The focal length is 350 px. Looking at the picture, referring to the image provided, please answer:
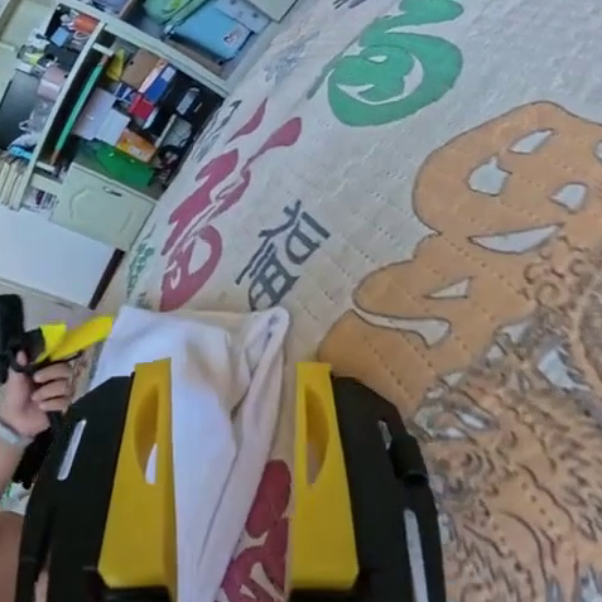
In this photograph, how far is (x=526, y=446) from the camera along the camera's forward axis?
96mm

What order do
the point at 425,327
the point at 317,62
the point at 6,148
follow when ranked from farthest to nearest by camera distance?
1. the point at 6,148
2. the point at 317,62
3. the point at 425,327

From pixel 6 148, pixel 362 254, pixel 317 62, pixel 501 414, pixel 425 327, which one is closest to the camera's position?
pixel 501 414

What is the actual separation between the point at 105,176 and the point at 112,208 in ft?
0.709

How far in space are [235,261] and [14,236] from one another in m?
3.038

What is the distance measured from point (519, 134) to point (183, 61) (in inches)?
82.11

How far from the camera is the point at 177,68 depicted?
168.7cm

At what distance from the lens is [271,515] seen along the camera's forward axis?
0.150m

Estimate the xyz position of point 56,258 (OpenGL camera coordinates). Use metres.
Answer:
(-2.024, 0.447, -2.546)

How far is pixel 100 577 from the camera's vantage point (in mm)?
45

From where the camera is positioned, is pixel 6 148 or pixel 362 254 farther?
pixel 6 148

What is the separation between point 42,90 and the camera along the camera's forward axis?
147.4cm

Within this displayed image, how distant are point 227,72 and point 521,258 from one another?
2256 millimetres

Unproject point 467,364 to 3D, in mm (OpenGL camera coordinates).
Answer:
(61, -21, -123)

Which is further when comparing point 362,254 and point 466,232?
point 362,254

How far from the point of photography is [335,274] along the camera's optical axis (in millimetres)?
192

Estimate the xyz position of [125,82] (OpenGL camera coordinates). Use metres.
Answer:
(-0.904, 1.275, -1.673)

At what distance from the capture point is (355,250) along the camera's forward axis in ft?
0.622

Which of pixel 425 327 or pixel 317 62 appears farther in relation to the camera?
pixel 317 62

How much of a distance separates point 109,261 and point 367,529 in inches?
128.01

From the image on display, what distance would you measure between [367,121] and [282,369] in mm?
168

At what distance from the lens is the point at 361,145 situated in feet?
0.722

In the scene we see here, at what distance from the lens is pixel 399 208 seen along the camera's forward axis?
7.07 inches
